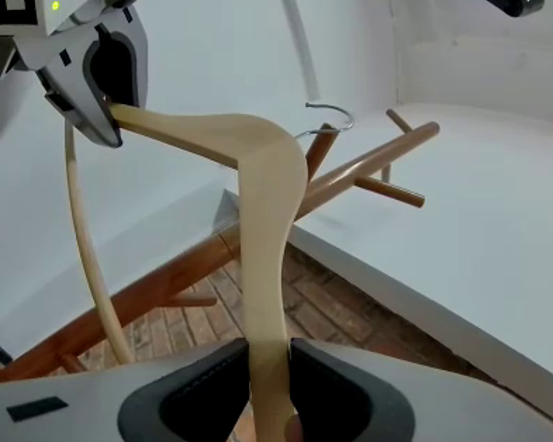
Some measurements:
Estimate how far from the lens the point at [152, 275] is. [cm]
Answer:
17.6 centimetres
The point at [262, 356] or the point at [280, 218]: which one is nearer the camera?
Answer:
the point at [262, 356]
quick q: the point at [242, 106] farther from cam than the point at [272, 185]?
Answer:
yes
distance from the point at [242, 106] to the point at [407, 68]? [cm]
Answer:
133.4 centimetres
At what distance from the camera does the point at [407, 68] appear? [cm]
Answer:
125.8 centimetres
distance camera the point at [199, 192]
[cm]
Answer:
82.6 centimetres
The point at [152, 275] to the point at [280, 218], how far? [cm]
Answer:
13.9 centimetres
